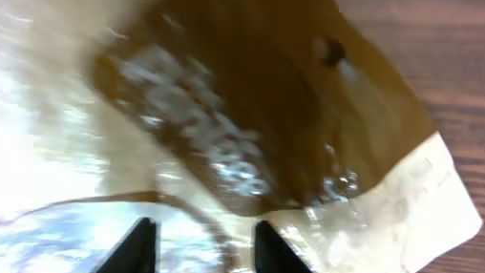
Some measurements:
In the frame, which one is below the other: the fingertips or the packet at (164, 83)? the fingertips
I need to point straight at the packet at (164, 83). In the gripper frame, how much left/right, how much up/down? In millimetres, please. left 13 mm, then up 45 mm
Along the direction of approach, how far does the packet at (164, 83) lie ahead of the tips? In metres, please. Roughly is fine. roughly 0.01 m
